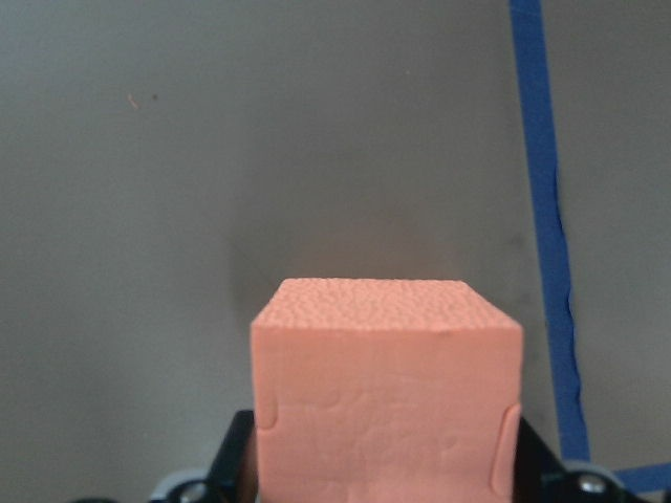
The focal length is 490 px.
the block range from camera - 11 cm.
